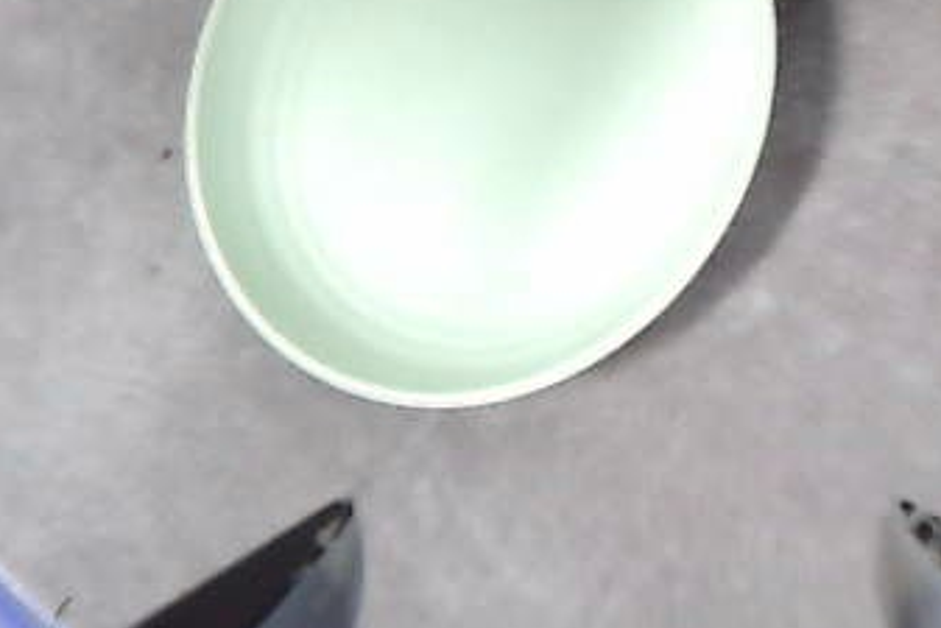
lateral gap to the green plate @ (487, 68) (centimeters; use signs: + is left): 5.0
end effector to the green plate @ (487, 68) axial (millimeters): 292
